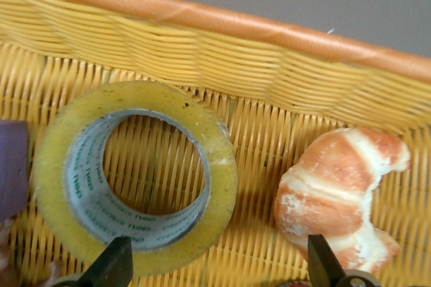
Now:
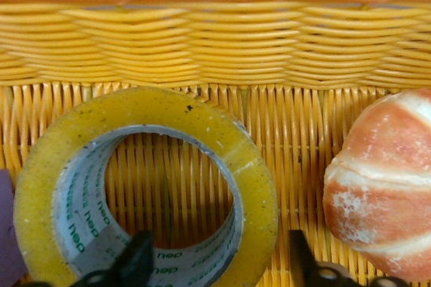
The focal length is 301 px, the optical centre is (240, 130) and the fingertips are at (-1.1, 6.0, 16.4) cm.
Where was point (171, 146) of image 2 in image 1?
[165, 131]
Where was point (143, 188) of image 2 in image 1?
[134, 160]
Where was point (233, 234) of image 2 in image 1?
[200, 207]
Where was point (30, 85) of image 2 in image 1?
[62, 58]
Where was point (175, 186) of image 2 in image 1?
[161, 165]
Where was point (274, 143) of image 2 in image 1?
[248, 146]
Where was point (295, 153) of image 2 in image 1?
[263, 158]
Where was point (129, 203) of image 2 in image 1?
[120, 170]
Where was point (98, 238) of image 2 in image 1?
[91, 191]
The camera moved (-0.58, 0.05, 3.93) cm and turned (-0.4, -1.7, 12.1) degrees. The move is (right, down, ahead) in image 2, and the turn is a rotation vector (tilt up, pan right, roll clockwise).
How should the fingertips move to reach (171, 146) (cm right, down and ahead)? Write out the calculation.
Match in image 1: (165, 131)
Lens distortion: small
Without the rotation = (165, 131) rotated by (0.4, 1.7, -12.1) degrees = (176, 144)
Parallax in x = 176 - 171 = 5 px, too small to triangulate
Depth ≈ 17.4 cm
Right of the camera = (x - centre x) × depth / focal length = (171 - 240) × 17.4 / 301 = -4.0 cm
Down from the camera = (y - centre y) × depth / focal length = (146 - 130) × 17.4 / 301 = 0.9 cm
From the fingertips = (right, down, depth) - fingertips = (-4.0, 0.9, 17.4) - (-1.1, 6.0, 16.4) = (-2.9, -5.1, 1.0) cm
Is that point where the fingertips would close? no
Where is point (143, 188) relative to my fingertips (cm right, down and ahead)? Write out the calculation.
Match in image 1: (134, 160)
Lens distortion: small
Without the rotation = (134, 160) rotated by (0.4, 1.7, -12.1) degrees = (152, 178)
Parallax in y = 178 - 188 = -10 px
Pixels from centre = 178 - 130 = 48 px
Depth = (focal length × move down - pixels from centre × move ahead) / parallax = (301 × 0.05 - 48 × 3.93) / (-10) = (15.05 - 188.64) / (-10) = -173.59 / (-10) = 17.4 cm
Right of the camera = (x - centre x) × depth / focal length = (143 - 240) × 17.4 / 301 = -5.6 cm
Down from the camera = (y - centre y) × depth / focal length = (188 - 130) × 17.4 / 301 = 3.4 cm
From the fingertips = (right, down, depth) - fingertips = (-5.6, 3.4, 17.4) - (-1.1, 6.0, 16.4) = (-4.5, -2.6, 1.0) cm
Is that point where the fingertips would close? no
